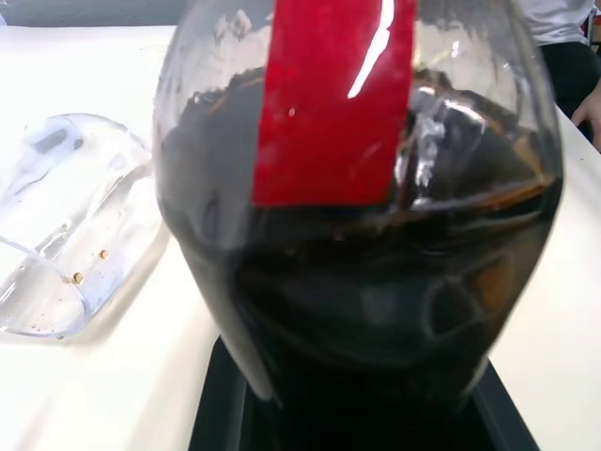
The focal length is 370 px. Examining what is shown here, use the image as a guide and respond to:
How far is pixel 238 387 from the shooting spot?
0.07m

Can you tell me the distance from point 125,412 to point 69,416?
1.9cm

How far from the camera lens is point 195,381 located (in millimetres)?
132

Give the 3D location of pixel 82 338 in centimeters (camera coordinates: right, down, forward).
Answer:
(-8.8, 4.5, 14.7)

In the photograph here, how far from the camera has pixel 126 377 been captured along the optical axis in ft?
0.44

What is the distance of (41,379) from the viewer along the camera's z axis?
134 millimetres

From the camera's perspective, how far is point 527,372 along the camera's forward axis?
0.13 m

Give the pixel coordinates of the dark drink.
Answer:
[376, 320]

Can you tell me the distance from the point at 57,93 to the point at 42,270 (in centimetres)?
27.2

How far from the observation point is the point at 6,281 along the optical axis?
17.2 centimetres

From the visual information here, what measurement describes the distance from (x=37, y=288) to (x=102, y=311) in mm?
38

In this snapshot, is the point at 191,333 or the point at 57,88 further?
the point at 57,88

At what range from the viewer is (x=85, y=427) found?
120mm

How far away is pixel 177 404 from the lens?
12.5 cm

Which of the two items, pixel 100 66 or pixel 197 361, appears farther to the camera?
pixel 100 66

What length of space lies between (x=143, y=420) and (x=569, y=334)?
15.9 centimetres

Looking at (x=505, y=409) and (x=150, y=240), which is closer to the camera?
(x=505, y=409)

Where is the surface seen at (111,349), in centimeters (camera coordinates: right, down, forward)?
(-7.4, 4.8, 14.3)
